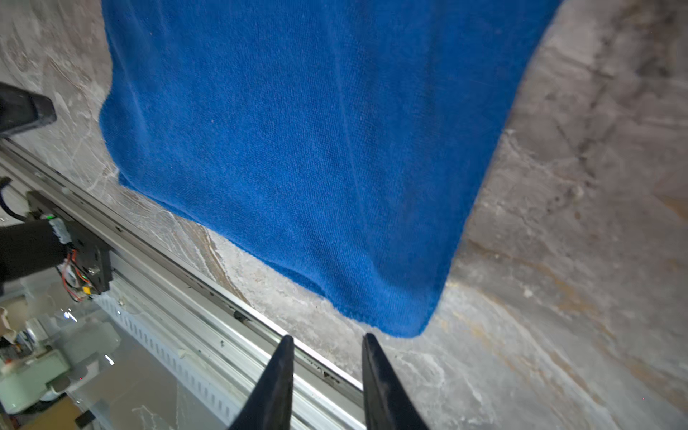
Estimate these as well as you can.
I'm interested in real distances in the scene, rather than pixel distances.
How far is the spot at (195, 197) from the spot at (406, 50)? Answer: I'd say 0.166m.
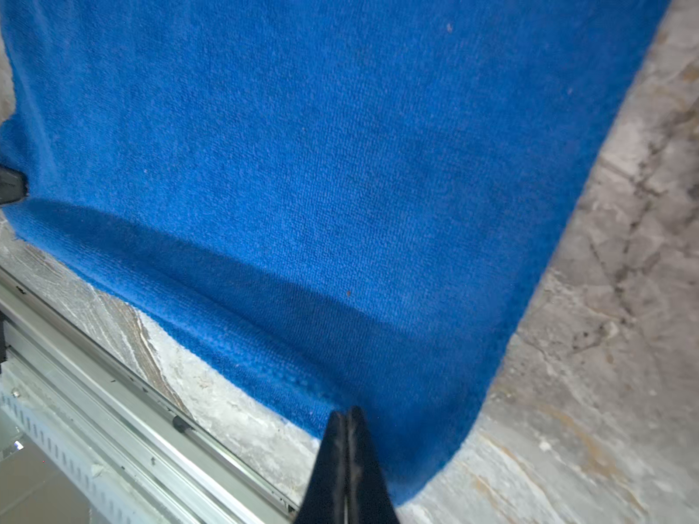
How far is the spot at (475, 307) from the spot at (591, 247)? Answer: I'd say 0.037m.
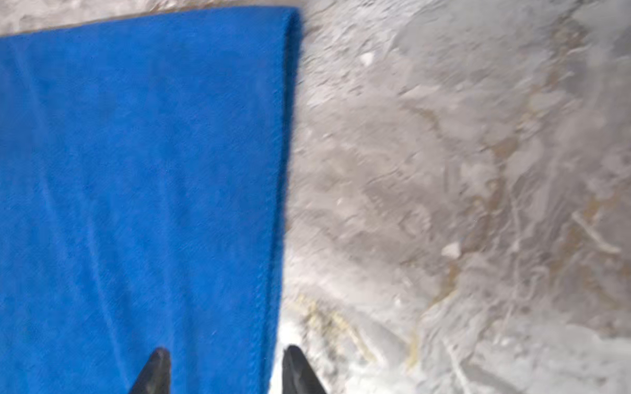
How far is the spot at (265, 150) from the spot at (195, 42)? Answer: I'd say 0.073m.
